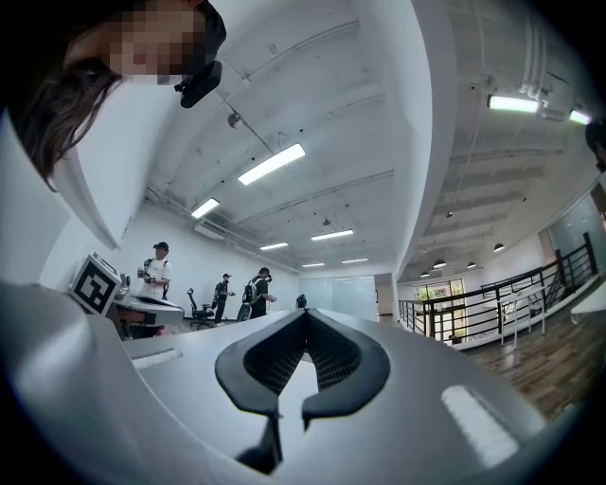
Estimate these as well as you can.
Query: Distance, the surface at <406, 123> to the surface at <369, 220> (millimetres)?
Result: That's roughly 3416 millimetres.
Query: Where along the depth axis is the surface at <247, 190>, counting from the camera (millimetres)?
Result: Close to 3229 millimetres.
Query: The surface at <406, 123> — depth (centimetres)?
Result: That's 106.5 centimetres.
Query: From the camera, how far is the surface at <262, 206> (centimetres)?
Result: It's roughly 381.2 centimetres from the lens.
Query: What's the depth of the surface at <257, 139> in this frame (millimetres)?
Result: I'd estimate 2029 millimetres.
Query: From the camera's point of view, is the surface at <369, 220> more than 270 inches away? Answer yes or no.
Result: no
